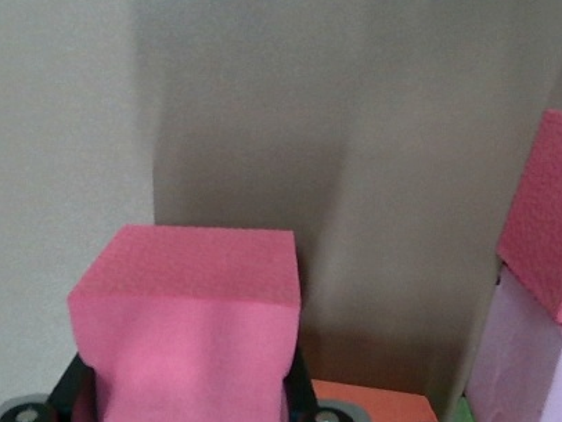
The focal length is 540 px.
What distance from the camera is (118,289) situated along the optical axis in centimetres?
13.2

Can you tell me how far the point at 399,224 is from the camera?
0.714 feet

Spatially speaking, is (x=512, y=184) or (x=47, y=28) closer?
(x=47, y=28)

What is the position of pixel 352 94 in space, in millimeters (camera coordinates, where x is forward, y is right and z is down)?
(200, 26, -43)

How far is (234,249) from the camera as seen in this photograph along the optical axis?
0.530 ft

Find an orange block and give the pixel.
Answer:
(375, 406)

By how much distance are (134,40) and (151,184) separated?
0.06 metres

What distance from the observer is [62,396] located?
4.88 inches

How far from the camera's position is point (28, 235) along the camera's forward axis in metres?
0.21

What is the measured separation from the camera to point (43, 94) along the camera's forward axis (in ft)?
0.63

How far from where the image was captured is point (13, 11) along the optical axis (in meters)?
0.18

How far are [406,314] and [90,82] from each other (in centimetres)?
15.7

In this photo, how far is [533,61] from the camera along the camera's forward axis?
0.20 meters

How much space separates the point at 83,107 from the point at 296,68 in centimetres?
8.1

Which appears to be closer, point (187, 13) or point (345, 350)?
point (187, 13)

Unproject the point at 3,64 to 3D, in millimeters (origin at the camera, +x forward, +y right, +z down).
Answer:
(187, -103, -55)

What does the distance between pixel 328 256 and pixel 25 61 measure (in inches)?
5.47

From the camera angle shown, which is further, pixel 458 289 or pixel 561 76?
pixel 458 289

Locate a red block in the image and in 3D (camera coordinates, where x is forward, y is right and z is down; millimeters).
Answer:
(186, 347), at (133, -24, 34)
